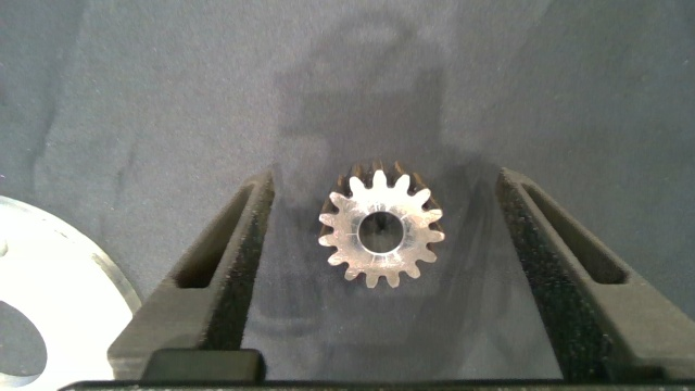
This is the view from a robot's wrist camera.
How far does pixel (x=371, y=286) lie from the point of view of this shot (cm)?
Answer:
12.8 centimetres or so.
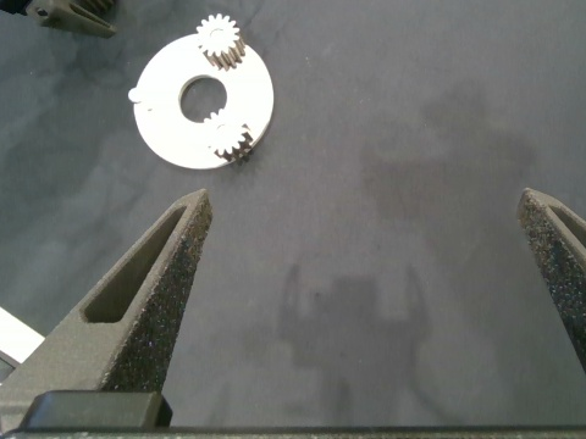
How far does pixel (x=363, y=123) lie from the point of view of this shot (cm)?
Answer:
37.5 centimetres or so.
